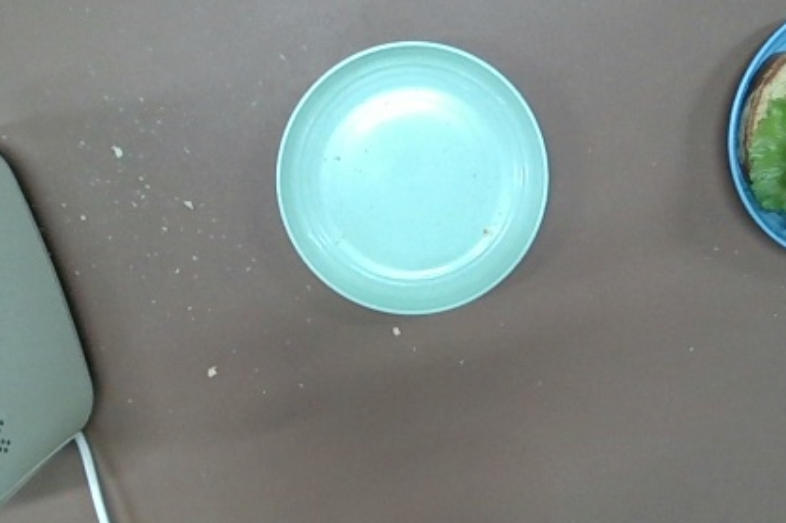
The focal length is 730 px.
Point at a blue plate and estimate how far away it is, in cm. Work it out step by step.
Location: (412, 168)
Edges: (277, 177), (548, 177)
Span in the image = 548 - 277 = 271 px
Real span ≈ 19.8 cm
Depth = focal length × real span / span in the image = 730 × 19.8 / 271 = 53.3 cm
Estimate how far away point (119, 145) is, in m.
0.545
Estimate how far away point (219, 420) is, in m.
0.587
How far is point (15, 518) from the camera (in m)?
0.601
